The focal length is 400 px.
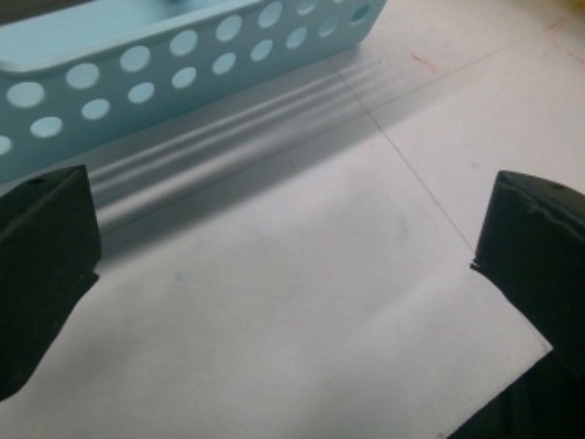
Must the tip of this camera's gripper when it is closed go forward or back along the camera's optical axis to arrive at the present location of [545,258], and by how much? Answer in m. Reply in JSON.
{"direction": "back", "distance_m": 0.034}

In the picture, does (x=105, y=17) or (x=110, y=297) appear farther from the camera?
(x=105, y=17)

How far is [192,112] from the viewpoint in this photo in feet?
0.493

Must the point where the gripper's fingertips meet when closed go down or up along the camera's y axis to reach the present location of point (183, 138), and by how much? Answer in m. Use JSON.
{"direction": "up", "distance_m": 0.026}

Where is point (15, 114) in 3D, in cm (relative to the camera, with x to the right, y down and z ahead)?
(-7.6, -2.9, 10.2)

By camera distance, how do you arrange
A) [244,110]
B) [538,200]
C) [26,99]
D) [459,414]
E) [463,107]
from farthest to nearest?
[463,107] > [244,110] > [459,414] > [26,99] > [538,200]

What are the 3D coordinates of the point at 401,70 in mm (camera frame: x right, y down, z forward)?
(48, -66, 179)

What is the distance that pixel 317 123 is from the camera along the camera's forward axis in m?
0.160

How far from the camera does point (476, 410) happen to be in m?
0.129

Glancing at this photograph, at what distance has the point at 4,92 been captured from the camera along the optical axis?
0.094 m

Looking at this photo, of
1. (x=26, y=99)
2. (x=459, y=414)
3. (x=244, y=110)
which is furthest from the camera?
(x=244, y=110)

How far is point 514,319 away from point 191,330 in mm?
111

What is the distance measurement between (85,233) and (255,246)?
6.5 centimetres

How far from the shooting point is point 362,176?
0.506 feet

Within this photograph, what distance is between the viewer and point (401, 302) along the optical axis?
13.8 cm

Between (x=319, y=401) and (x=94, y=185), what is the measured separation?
0.102 m

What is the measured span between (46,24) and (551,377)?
8.79 inches

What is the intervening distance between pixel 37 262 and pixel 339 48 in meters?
0.149

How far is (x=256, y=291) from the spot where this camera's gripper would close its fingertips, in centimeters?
3.7

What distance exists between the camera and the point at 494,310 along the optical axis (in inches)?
5.65

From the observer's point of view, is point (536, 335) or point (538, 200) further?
point (536, 335)

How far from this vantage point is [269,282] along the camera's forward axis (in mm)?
132

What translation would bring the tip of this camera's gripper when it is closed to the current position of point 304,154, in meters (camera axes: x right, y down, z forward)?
(0.008, -0.020, 0.045)

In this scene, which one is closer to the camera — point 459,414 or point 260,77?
point 459,414

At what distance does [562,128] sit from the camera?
0.183 meters

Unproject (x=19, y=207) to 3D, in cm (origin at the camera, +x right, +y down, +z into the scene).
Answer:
(-4.6, -0.2, 6.3)
